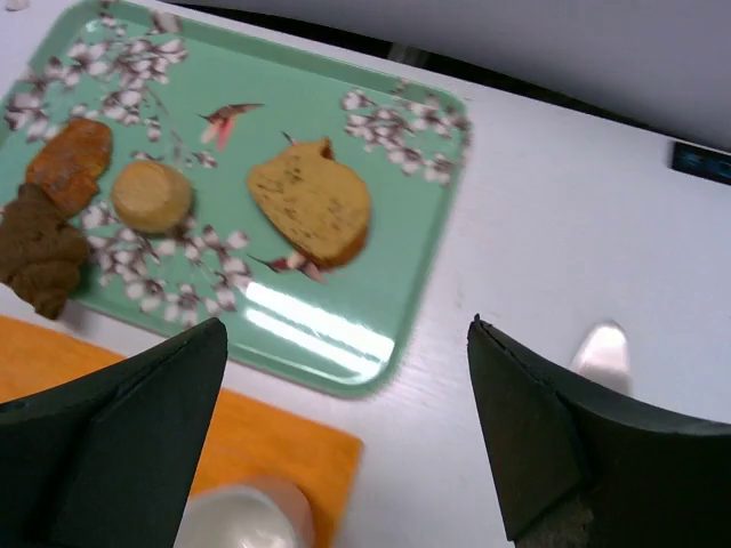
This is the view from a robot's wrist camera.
the surface at x=642, y=322 observed depth (mm) = 386
the surface at x=355, y=498 camera range (mm) = 348
nearest pick (the pink mug seen at x=246, y=515, the surface at x=377, y=523) = pink mug seen at x=246, y=515
the surface at x=193, y=443 distance from lens (mm) = 122
the surface at x=440, y=369 z distance from camera (mm) = 375
distance from camera to the surface at x=583, y=87 (mm) = 441
the surface at x=539, y=508 range from camera (mm) = 91
straight-line distance the surface at x=355, y=498 to the pink mug seen at x=246, y=515 (mm) = 123
